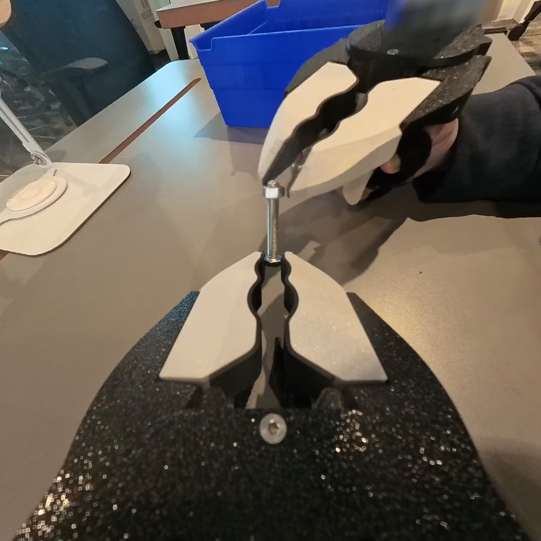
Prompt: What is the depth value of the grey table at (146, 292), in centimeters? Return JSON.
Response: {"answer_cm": 20.2}

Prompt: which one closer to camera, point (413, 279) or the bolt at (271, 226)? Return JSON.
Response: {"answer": "bolt at (271, 226)"}

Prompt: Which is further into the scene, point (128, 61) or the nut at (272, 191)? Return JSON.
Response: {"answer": "point (128, 61)"}

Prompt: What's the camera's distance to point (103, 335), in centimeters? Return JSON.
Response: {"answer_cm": 18.4}

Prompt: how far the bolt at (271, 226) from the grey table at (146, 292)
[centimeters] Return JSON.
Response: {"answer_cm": 14.6}

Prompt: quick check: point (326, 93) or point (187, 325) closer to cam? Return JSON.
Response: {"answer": "point (187, 325)"}

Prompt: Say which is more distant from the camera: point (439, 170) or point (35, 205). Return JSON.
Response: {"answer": "point (35, 205)"}

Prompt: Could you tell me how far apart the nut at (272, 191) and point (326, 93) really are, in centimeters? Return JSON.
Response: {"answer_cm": 6.9}

